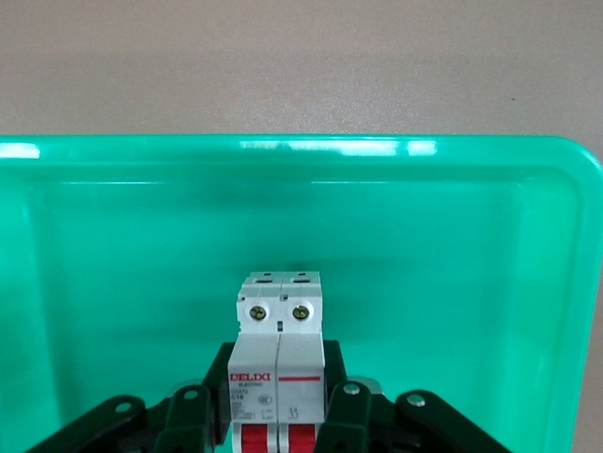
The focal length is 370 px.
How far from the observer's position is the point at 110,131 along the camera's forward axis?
19.8 centimetres

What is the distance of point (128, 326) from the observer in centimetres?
22.0

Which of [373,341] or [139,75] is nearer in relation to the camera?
[139,75]

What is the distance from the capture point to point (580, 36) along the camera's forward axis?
0.632ft

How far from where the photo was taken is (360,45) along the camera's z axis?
0.629 ft

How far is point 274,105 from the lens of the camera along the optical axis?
197mm

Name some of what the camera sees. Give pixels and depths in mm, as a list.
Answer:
- green tray [452,236]: 212 mm
- circuit breaker [279,322]: 151 mm

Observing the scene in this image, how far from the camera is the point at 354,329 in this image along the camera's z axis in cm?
22.3

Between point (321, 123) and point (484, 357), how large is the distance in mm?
176

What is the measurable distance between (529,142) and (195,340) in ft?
0.70

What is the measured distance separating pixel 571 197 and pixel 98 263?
261mm

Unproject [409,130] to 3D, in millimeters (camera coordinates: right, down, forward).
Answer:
(58, -54, 201)

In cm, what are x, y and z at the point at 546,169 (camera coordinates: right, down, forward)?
(12.3, -3.0, 18.3)

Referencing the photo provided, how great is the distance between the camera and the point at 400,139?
0.566 feet

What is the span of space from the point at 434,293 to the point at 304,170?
10.9 centimetres

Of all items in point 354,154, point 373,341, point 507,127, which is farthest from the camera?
point 373,341

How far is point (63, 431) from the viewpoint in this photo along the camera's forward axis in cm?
9.8

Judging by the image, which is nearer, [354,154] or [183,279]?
[354,154]
